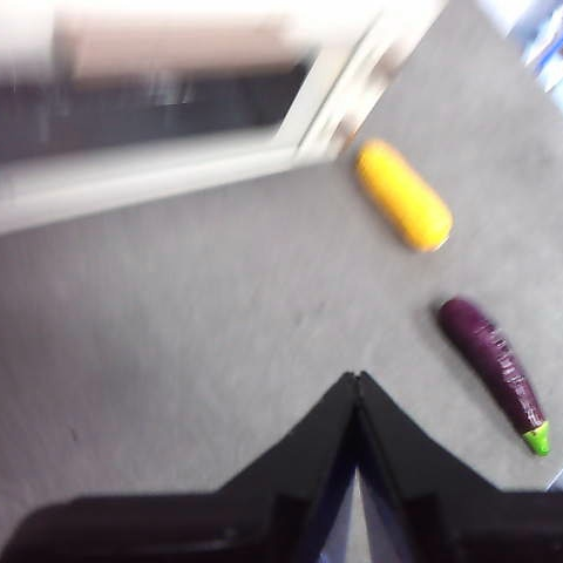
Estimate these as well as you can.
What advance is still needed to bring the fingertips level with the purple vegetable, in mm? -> 345 millimeters
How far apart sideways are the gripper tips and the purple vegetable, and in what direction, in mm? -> 134 millimeters right
